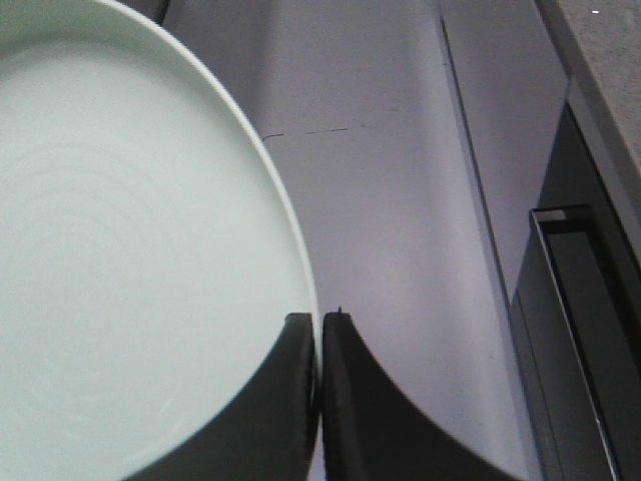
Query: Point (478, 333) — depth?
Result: 1.192 metres
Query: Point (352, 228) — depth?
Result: 1.464 metres
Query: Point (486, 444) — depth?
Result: 1.047 metres
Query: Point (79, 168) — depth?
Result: 0.162 metres
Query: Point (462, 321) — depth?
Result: 1.219 metres
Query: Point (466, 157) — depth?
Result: 1.542 metres
